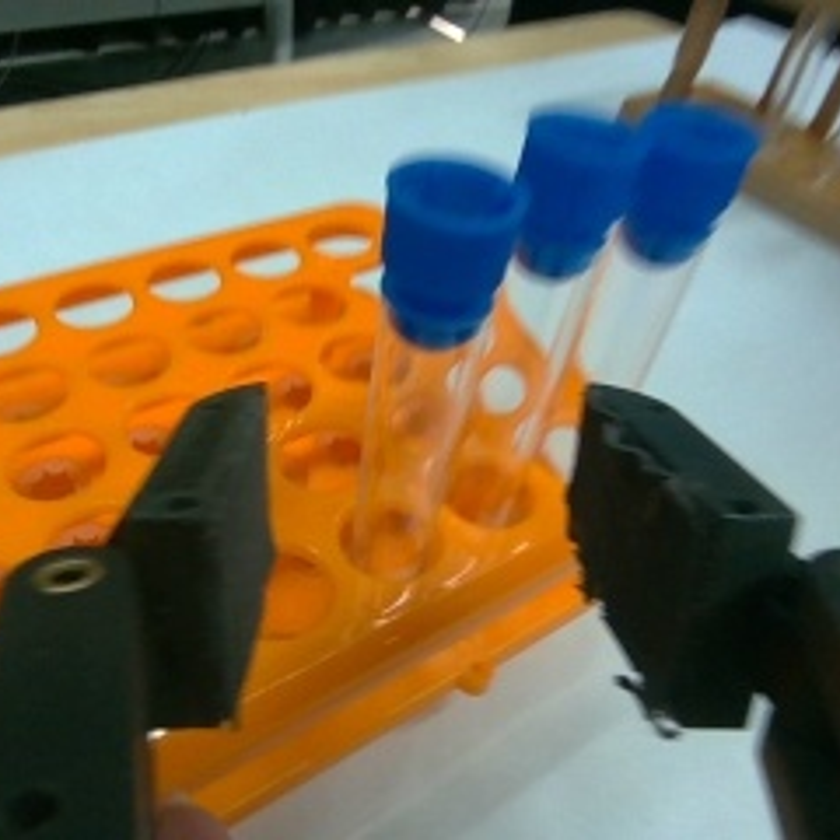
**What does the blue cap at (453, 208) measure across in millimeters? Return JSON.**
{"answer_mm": 15}

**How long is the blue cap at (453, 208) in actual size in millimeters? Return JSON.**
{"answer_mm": 22}

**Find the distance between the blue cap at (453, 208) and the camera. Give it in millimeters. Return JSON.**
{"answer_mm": 89}

